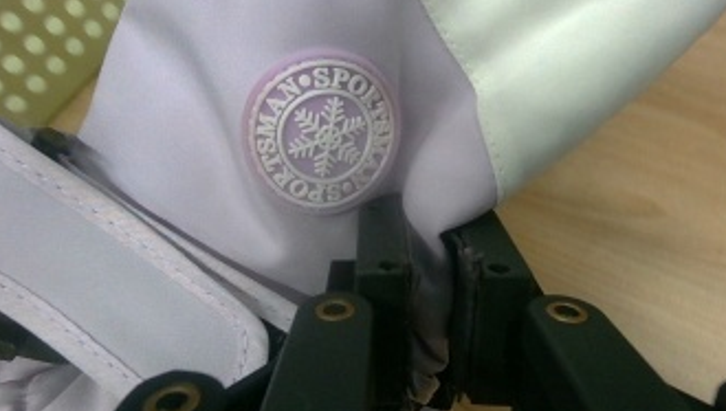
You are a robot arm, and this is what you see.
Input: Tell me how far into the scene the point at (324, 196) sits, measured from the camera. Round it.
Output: 10 cm
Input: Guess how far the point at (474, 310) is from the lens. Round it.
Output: 8 cm
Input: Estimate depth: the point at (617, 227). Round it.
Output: 20 cm
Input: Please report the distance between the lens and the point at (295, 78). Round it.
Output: 9 cm
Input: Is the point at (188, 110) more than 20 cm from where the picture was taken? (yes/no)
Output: No
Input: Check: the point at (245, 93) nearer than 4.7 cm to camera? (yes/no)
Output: No
